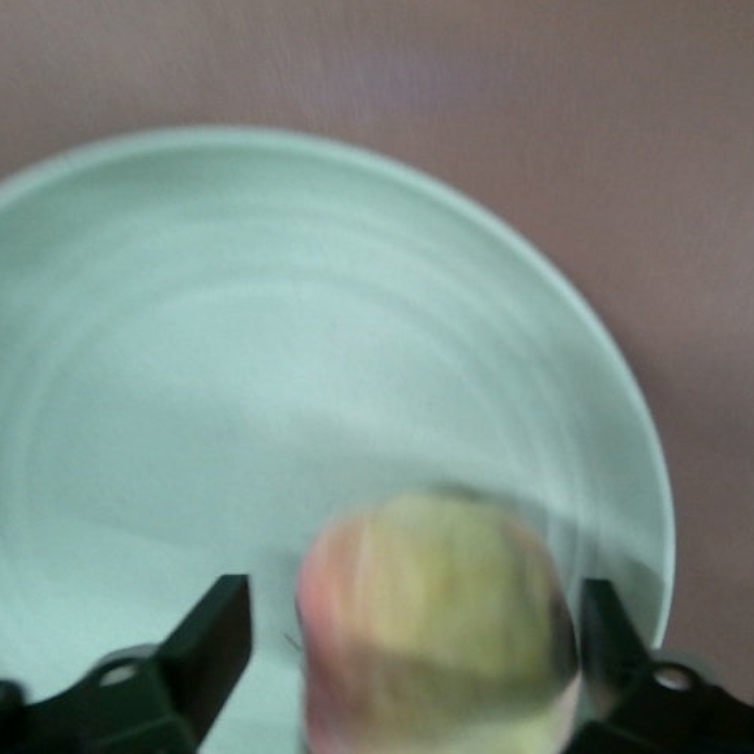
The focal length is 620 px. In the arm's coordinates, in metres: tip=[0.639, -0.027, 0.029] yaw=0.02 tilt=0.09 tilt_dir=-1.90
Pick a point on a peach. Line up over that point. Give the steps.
Peach: pixel (434, 626)
Going straight down, the gripper lands at: (421, 597)
Error right in the picture ≈ 0.005 m
Error up in the picture ≈ 0.011 m, after correcting for the viewing angle (in raw pixels, the point is below the landing spot)
Picture right, in the arm's axes = (cos(yaw), sin(yaw)) = (cos(0.02), sin(0.02)) = (1.000, 0.020)
Picture up, in the arm's axes = (-sin(yaw), cos(yaw)) = (-0.020, 1.000)
Move = error right × picture right + error up × picture up = 0.005 × (1.000, 0.020) + 0.011 × (-0.020, 1.000) = (0.005, 0.011) m
New position = tip + move = (0.639, -0.027) + (0.005, 0.011) = (0.644, -0.016) m
Distance to move = √(0.005² + 0.011²) = 0.012 m
Lined up to begin with (within 0.02 m)? 0.012 < 0.02, so yes
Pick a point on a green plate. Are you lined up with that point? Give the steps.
Green plate: pixel (266, 354)
Going straight down, the gripper lands at: (421, 597)
Error right in the picture ≈ -0.045 m
Error up in the picture ≈ 0.062 m
Picture right, in the arm's axes = (cos(yaw), sin(yaw)) = (cos(0.02), sin(0.02)) = (1.000, 0.020)
Picture up, in the arm's axes = (-sin(yaw), cos(yaw)) = (-0.020, 1.000)
Move = error right × picture right + error up × picture up = -0.045 × (1.000, 0.020) + 0.062 × (-0.020, 1.000) = (-0.046, 0.061) m
New position = tip + move = (0.639, -0.027) + (-0.046, 0.061) = (0.593, 0.034) m
Distance to move = √((-0.046)² + 0.061²) = 0.076 m
Lined up (within 0.02 m)? 0.076 ≥ 0.02, so no
